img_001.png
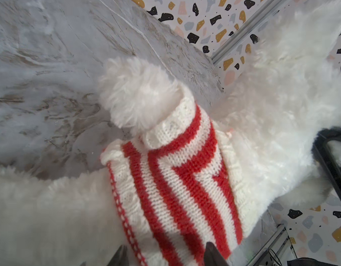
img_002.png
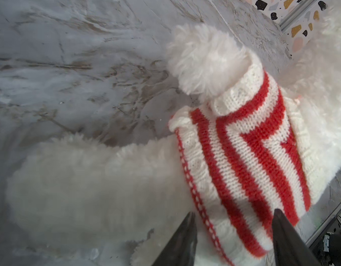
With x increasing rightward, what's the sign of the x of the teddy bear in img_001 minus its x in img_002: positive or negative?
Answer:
negative
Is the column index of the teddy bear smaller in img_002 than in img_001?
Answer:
no
